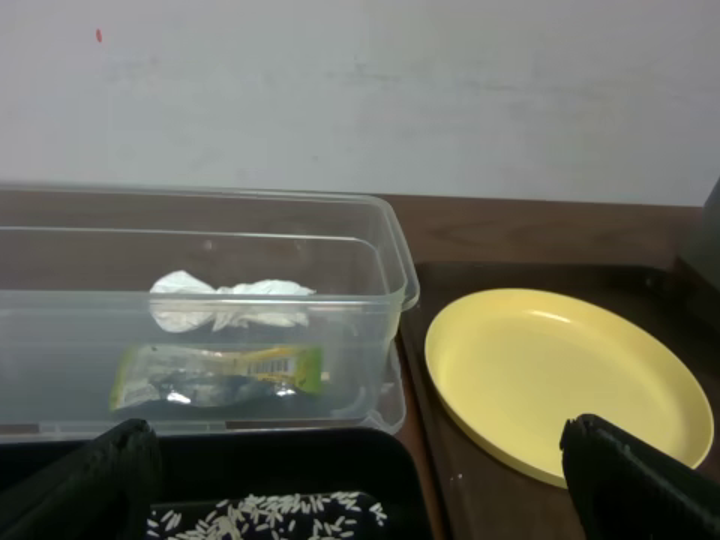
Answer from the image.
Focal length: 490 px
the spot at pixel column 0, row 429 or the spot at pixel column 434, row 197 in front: spot at pixel column 0, row 429
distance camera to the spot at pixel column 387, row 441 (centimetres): 25
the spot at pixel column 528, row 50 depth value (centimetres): 55
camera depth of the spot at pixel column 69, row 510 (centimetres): 7
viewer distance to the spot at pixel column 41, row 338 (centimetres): 25
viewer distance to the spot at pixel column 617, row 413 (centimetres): 32
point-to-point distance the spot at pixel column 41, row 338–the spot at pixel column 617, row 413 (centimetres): 35
